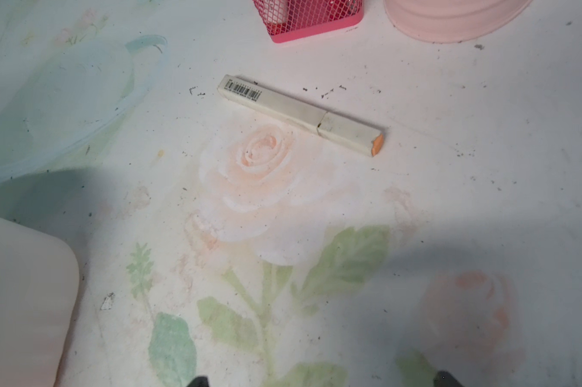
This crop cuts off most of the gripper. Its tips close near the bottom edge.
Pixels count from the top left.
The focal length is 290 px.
Q1. Give the horizontal offset in the image from the fingertips to the white marker. Report lengths in cm.
A1. Left by 1.0 centimetres

Q2. How far in front of the end effector tip, along its axis, is the white marker?
[a] 44.1 centimetres
[b] 80.1 centimetres
[c] 24.2 centimetres
[d] 13.3 centimetres
A2. d

Q3. The white marker: does the gripper go up or down in its camera picture to point straight at it?
[a] up
[b] down
A3. a

